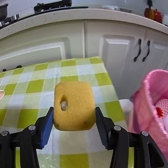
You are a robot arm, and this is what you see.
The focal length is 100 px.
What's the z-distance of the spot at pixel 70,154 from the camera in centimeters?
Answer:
15.0
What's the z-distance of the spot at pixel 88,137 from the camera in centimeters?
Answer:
17.8
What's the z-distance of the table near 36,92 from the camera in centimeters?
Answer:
26.3
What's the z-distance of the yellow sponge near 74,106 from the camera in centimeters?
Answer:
11.4
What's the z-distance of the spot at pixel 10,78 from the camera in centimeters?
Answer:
31.5
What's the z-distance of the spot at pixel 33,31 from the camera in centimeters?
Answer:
28.3
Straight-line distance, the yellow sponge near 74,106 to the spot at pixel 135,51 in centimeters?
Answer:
44.5
